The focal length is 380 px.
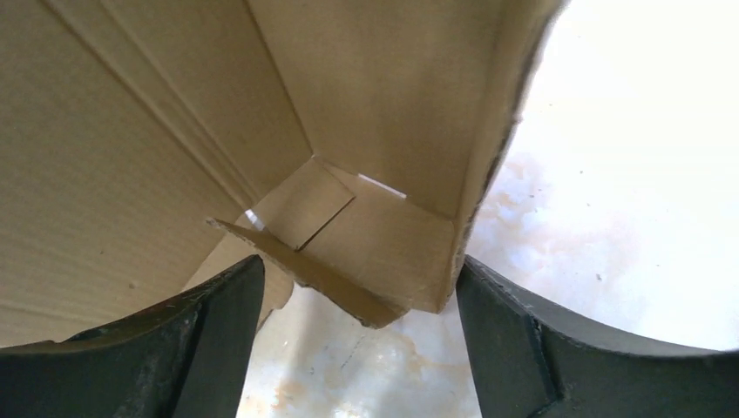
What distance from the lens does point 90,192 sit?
0.399 feet

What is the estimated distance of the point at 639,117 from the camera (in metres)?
0.20

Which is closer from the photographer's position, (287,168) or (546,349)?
(546,349)

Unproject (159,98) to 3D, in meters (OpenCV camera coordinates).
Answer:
(-0.070, -0.038, 0.125)

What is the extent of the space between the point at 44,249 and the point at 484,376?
14.2 cm

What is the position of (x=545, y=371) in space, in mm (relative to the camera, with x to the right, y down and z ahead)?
(35, 32, 75)

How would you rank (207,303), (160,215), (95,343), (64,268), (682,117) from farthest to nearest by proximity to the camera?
(682,117) > (160,215) > (64,268) > (207,303) > (95,343)

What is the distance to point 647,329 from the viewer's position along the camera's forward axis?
0.527 feet

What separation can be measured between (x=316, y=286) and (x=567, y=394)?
11.8 cm

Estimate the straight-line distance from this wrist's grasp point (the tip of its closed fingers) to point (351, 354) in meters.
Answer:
0.05

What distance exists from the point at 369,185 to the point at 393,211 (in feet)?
0.06

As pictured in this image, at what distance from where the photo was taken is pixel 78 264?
0.425 feet

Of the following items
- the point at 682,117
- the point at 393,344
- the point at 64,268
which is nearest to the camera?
the point at 64,268

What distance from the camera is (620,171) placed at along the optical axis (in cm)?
18.9

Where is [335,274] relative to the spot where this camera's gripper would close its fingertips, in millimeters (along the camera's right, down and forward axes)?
(-12, 10, 31)

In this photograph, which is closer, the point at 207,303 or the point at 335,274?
the point at 207,303

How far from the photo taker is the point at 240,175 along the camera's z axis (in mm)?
170

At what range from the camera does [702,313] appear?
16.0cm

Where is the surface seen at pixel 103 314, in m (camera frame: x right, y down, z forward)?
(-0.106, 0.041, 0.148)

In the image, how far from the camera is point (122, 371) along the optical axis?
6.1cm

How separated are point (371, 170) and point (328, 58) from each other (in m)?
0.06

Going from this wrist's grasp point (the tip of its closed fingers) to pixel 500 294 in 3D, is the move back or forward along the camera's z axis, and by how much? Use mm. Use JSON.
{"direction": "back", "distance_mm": 47}

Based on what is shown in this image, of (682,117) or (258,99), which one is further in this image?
(682,117)

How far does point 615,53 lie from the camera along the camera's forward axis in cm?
21.5

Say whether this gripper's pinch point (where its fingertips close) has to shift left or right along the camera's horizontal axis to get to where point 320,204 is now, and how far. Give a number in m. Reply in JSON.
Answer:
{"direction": "left", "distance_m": 0.022}

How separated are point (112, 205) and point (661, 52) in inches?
11.09

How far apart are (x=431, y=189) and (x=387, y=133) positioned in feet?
0.11
